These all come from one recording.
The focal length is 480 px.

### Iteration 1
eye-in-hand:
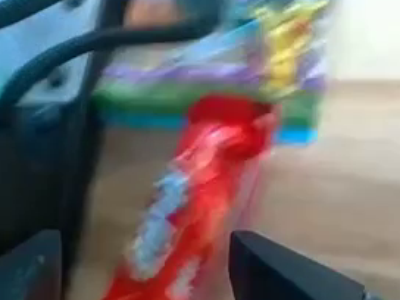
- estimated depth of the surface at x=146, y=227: 0.135 m
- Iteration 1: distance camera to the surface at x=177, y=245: 0.134 m

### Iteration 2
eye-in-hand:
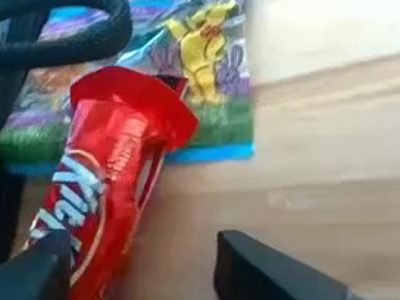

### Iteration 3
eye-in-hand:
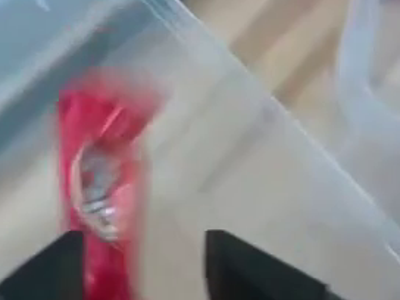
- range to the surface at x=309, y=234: 0.348 m
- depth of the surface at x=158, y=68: 0.401 m
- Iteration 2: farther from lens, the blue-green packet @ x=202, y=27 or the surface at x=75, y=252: the blue-green packet @ x=202, y=27
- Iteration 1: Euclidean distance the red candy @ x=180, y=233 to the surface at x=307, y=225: 0.040 m

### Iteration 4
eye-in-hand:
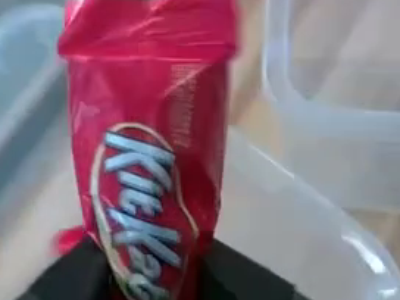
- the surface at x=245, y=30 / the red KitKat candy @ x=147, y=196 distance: 0.396 m
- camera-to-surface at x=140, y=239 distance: 0.083 m
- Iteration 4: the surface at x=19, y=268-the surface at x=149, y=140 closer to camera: the surface at x=149, y=140
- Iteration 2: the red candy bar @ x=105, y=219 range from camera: 0.101 m
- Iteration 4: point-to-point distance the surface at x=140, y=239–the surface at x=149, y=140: 0.017 m
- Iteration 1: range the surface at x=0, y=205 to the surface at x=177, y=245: 0.050 m
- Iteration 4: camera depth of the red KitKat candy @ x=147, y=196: 0.082 m
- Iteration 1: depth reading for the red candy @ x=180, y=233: 0.134 m
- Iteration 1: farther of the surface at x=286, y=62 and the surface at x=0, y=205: the surface at x=286, y=62
